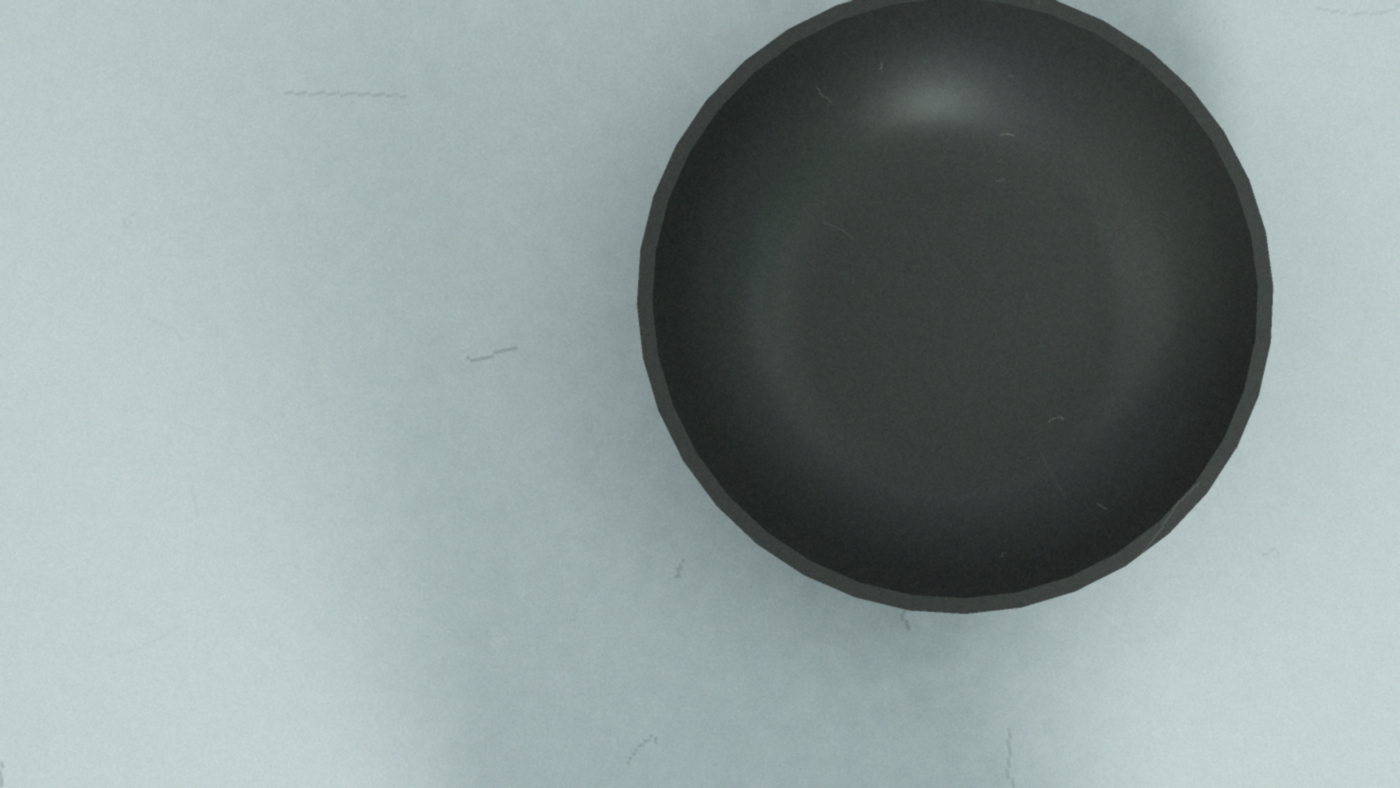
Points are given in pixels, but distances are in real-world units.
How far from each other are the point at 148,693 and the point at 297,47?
0.437 feet

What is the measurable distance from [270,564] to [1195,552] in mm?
184

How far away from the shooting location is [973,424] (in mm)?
645

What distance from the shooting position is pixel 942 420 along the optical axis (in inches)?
25.40

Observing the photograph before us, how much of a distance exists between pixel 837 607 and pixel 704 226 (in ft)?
0.263

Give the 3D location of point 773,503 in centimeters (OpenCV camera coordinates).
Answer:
(1.4, 2.1, 62.8)

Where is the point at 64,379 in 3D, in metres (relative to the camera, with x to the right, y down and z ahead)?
(-0.128, -0.003, 0.652)

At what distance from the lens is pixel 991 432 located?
645mm

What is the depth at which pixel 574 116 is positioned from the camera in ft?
2.154

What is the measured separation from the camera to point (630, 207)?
2.147ft

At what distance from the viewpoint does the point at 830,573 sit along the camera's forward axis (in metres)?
0.618

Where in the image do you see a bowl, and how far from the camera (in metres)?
(955, 300), 0.648 metres

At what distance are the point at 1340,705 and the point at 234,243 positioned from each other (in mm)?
239

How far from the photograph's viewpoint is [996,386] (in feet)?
2.118

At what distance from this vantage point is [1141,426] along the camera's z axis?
63.7cm
